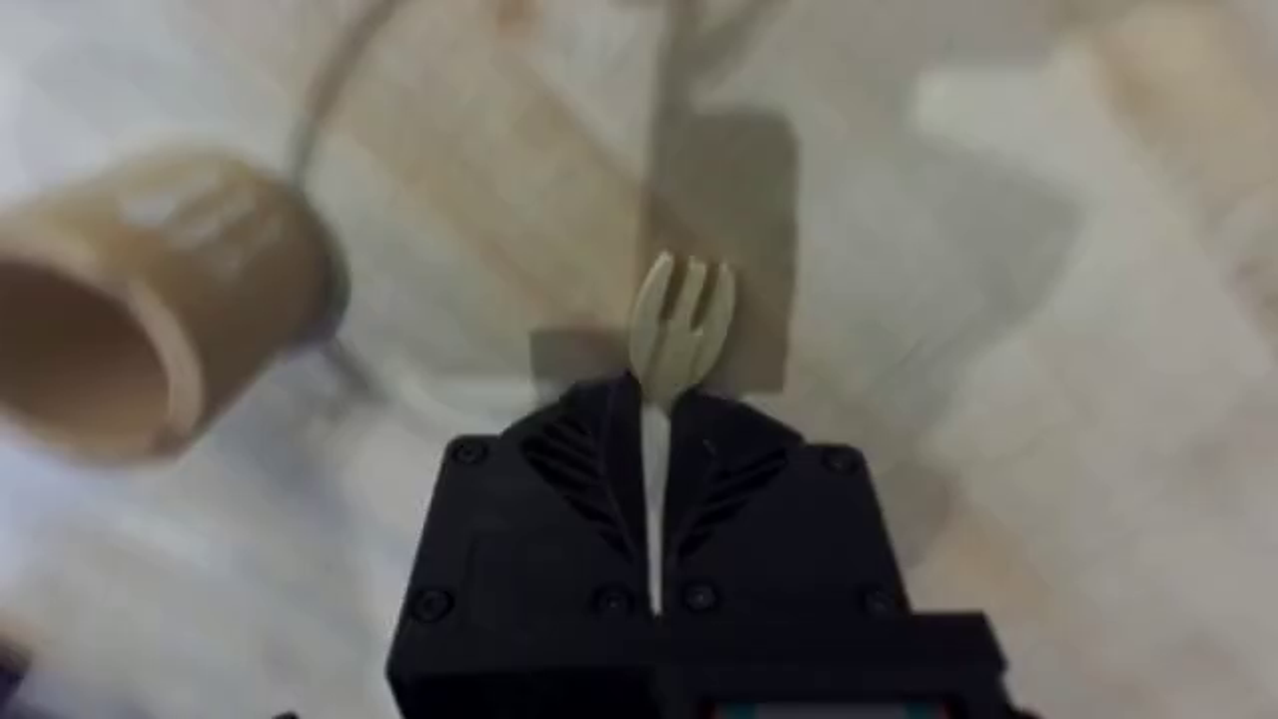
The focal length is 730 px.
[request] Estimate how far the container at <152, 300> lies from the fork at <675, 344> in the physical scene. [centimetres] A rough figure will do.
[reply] Approximately 12 cm.
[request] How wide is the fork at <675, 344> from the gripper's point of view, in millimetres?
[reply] Approximately 26 mm.
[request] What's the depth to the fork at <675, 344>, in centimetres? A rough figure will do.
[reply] Approximately 20 cm.
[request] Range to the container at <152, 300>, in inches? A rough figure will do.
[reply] Approximately 5 in.
